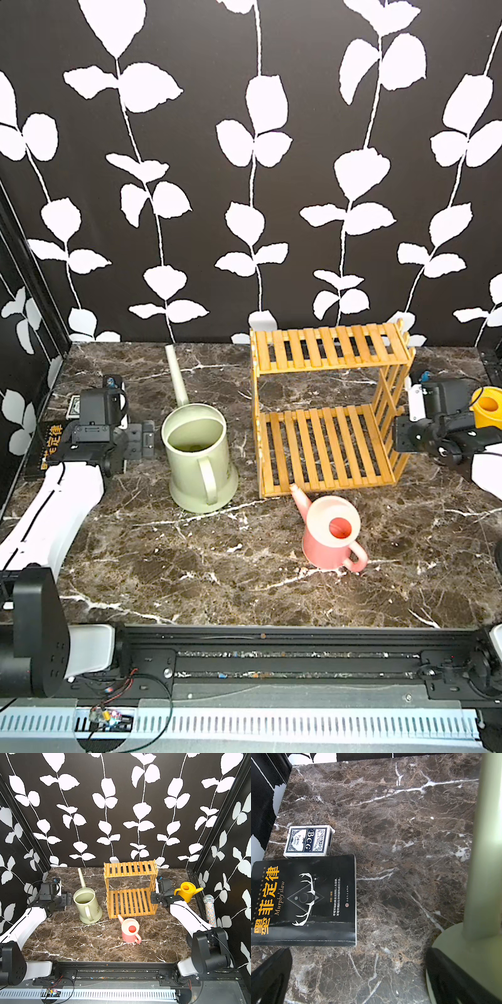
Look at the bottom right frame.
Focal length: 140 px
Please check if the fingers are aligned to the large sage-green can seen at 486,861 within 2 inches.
no

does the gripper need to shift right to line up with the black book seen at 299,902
no

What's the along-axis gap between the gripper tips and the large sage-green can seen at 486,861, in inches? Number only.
2.2

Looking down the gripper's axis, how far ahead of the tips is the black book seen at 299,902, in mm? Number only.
139

